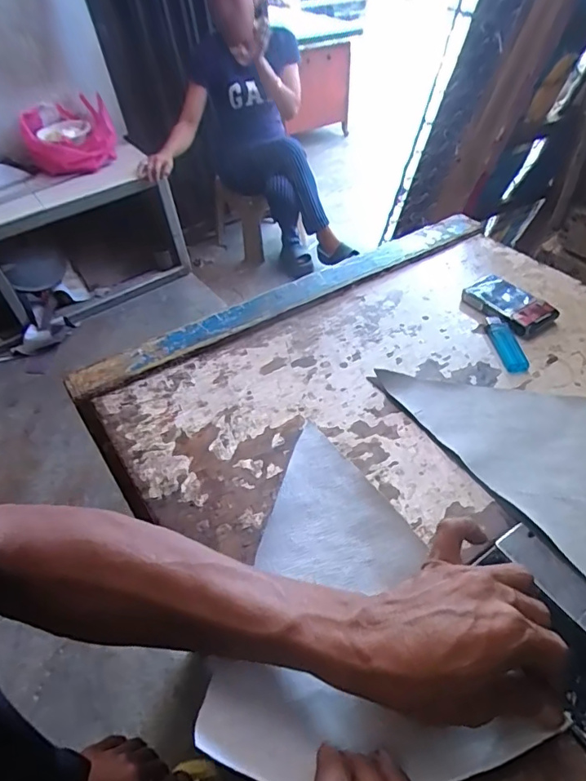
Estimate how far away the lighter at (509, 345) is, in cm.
55.0
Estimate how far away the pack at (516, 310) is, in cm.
59.2
